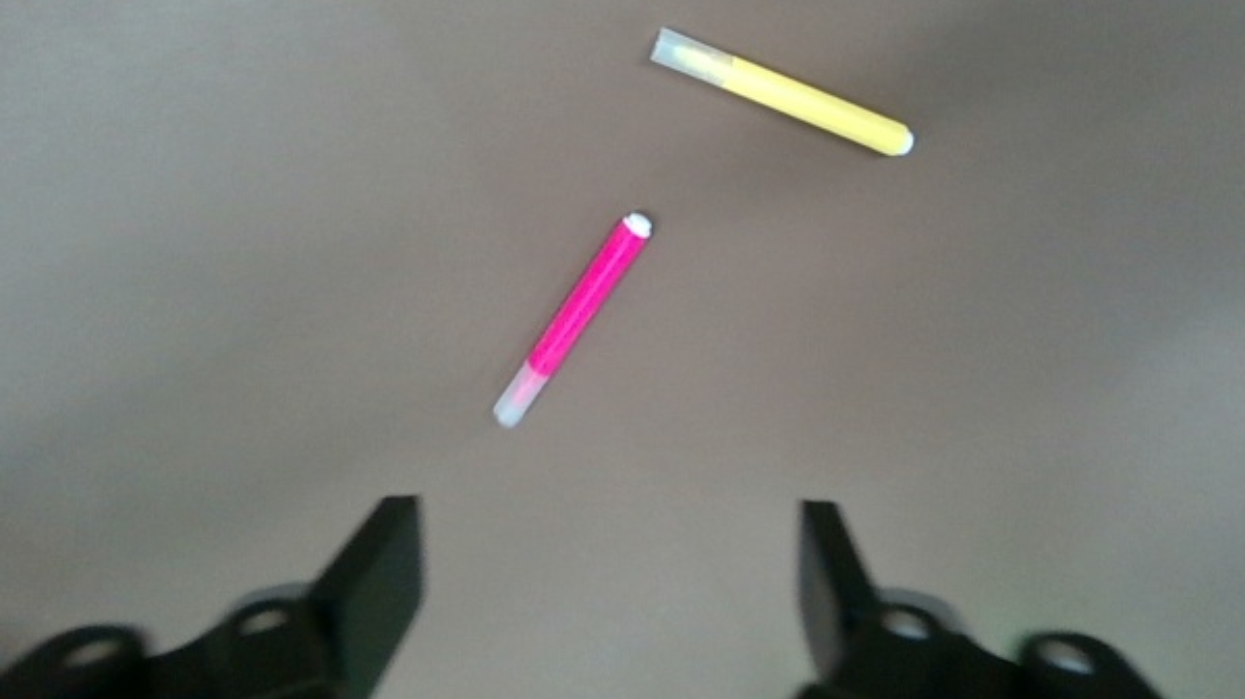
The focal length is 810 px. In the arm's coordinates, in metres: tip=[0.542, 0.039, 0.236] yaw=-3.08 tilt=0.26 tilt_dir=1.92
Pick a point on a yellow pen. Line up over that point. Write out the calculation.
Yellow pen: at (675, 50)
Spot straight below the gripper: (603, 186)
Gap right in the image: about 0.034 m
Gap up in the image: about 0.066 m
Image right, in the arm's axes = (cos(yaw), sin(yaw)) = (cos(-3.08), sin(-3.08)) = (-0.998, -0.062)
Image up, in the arm's axes = (-sin(yaw), cos(yaw)) = (0.062, -0.998)
Move = gap right * image right + gap up * image up = 0.034 * (-0.998, -0.062) + 0.066 * (0.062, -0.998) = (-0.030, -0.068) m
New position = tip + move = (0.542, 0.039) + (-0.030, -0.068) = (0.512, -0.029) m
Length of the move = sqrt((-0.030)^2 + (-0.068)^2) = 0.074 m
Lined up before the move (within 0.02 m)? 0.074 >= 0.02, so no
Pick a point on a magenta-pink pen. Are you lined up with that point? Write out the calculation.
Magenta-pink pen: at (633, 227)
Spot straight below the gripper: (603, 186)
Gap right in the image: about 0.014 m
Gap up in the image: about -0.020 m
Image right, in the arm's axes = (cos(yaw), sin(yaw)) = (cos(-3.08), sin(-3.08)) = (-0.998, -0.062)
Image up, in the arm's axes = (-sin(yaw), cos(yaw)) = (0.062, -0.998)
Move = gap right * image right + gap up * image up = 0.014 * (-0.998, -0.062) + (-0.020) * (0.062, -0.998) = (-0.015, 0.019) m
New position = tip + move = (0.542, 0.039) + (-0.015, 0.019) = (0.527, 0.058) m
Length of the move = sqrt((-0.015)^2 + 0.019^2) = 0.024 m
Lined up (within 0.02 m)? 0.024 >= 0.02, so no
